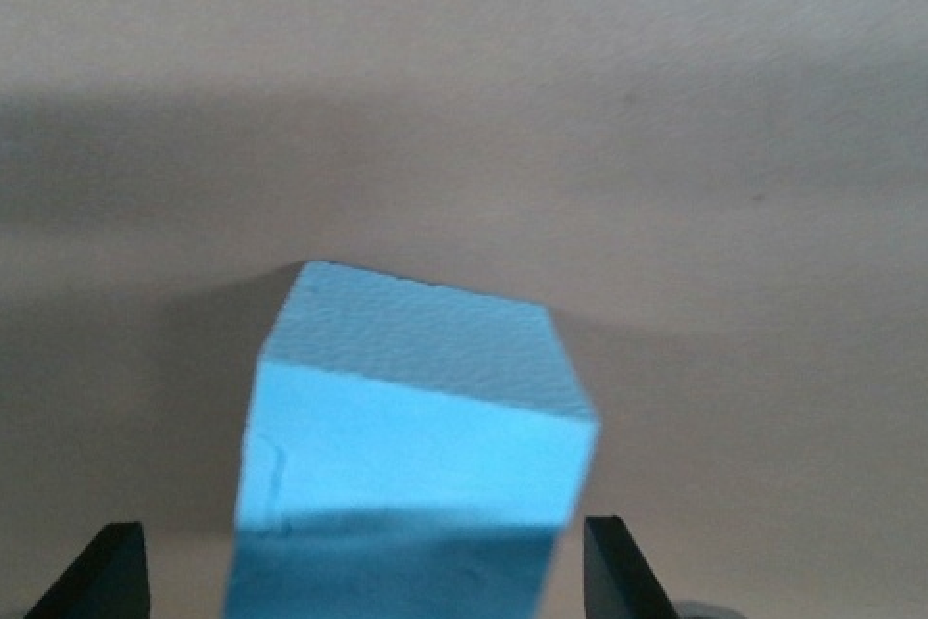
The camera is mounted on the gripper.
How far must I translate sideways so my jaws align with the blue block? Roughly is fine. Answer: Right: 1cm
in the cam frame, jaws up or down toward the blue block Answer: Up
